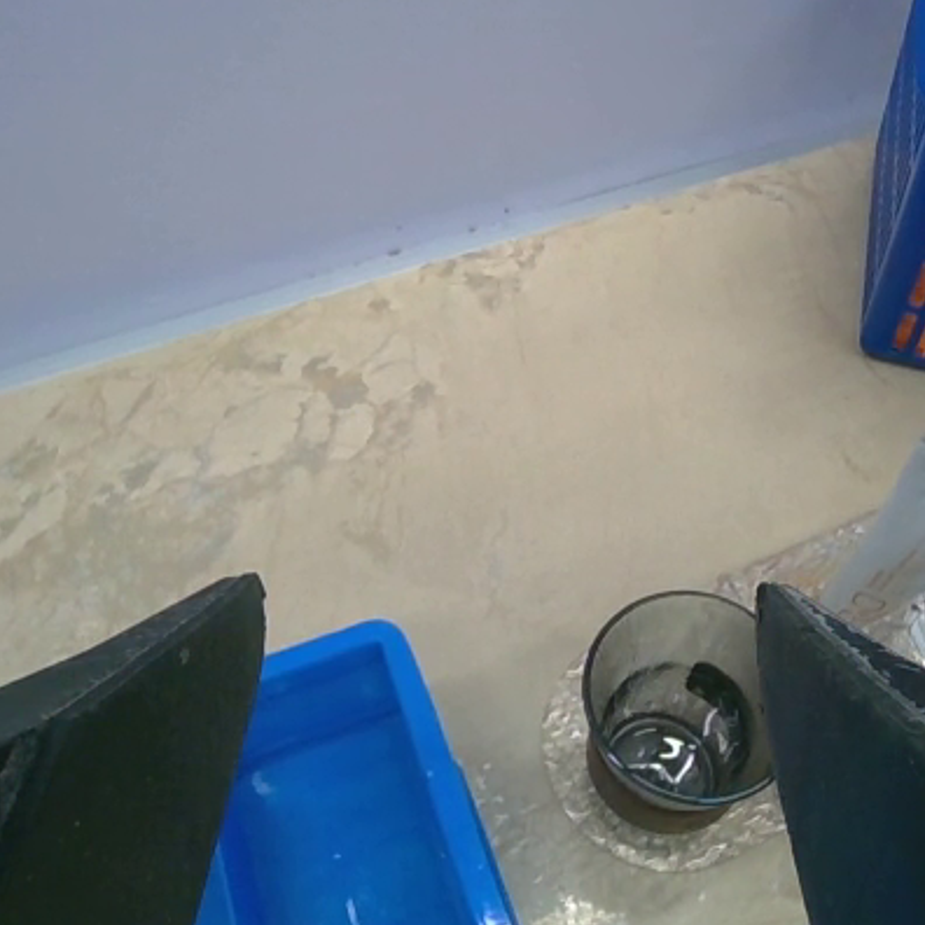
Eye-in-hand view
the dark cup forward separation from the fingertips along the approach axis	9 cm
left or right from the jaws to the dark cup	right
